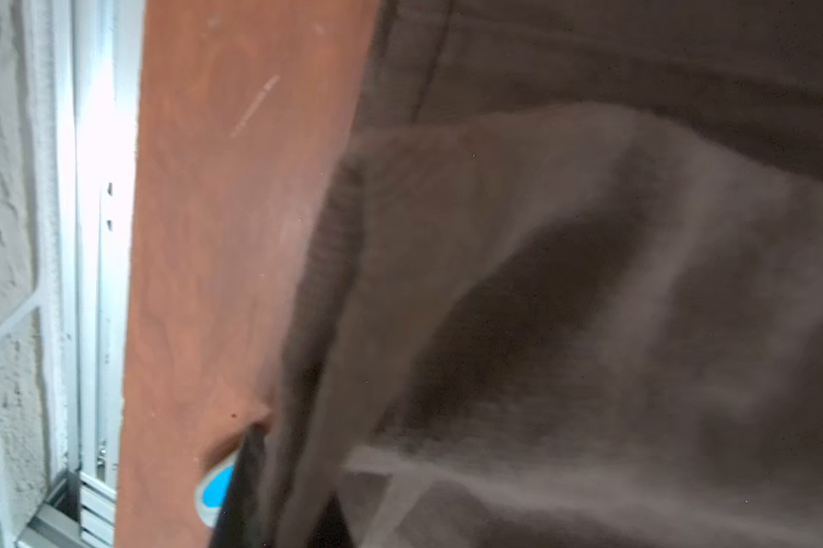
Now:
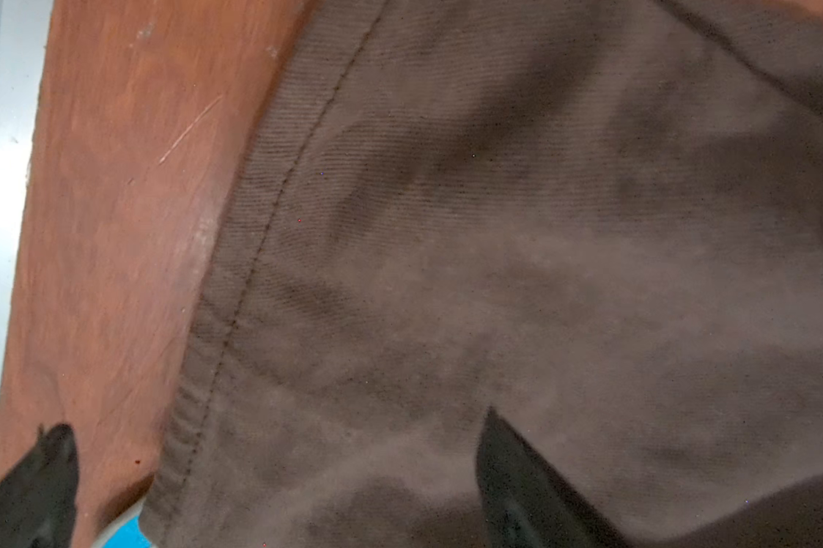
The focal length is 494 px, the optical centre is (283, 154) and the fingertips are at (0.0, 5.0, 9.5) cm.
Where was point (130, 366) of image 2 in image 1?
[221, 323]
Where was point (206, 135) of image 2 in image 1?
[268, 110]
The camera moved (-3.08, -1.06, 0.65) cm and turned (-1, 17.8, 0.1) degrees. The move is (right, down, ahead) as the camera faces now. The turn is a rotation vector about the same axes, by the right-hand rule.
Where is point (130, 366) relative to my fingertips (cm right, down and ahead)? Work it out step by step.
Match in image 1: (221, 323)
Lens distortion: small
Corrected for the turn = (221, 323) rotated by (1, -17.8, -0.1) degrees = (54, 329)
Parallax in x = 54 − 130 = -76 px
Pixels from centre = 54 − 283 = -229 px
Depth = (focal length × move right − pixels from centre × move ahead) ÷ parallax = (494 × (-3.08) − (-229) × 0.65) ÷ (-76) = (-1521.52 − (-148.85)) ÷ (-76) = -1372.67 ÷ (-76) = 18.1 cm
Right of the camera ≈ -5.6 cm
Down from the camera ≈ 7.2 cm
Offset = (right, down, depth) − fingertips = (-5.6, 7.2, 18.1) − (0.0, 5.0, 9.5) = (-5.6, 2.2, 8.6) cm
Is that point where the fingertips would close? no
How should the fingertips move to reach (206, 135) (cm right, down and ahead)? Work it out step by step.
Match in image 1: (268, 110)
Lens distortion: small
Corrected for the turn = (268, 110) rotated by (1, -17.8, -0.1) degrees = (107, 98)
Parallax in x = 107 − 206 = -99 px
Pixels from centre = 107 − 283 = -176 px
Depth = (focal length × move right − pixels from centre × move ahead) ÷ parallax = (494 × (-3.08) − (-176) × 0.65) ÷ (-99) = (-1521.52 − (-114.4)) ÷ (-99) = -1407.12 ÷ (-99) = 14.2 cm
Right of the camera = (x − centre x) × depth ÷ focal length = (206 − 283) × 14.2 ÷ 494 = -2.2 cm
Down from the camera = (y − centre y) × depth ÷ focal length = (135 − 154) × 14.2 ÷ 494 = -0.5 cm
Offset = (right, down, depth) − fingertips = (-2.2, -0.5, 14.2) − (0.0, 5.0, 9.5) = (-2.2, -5.5, 4.7) cm
Is that point where the fingertips would close? no
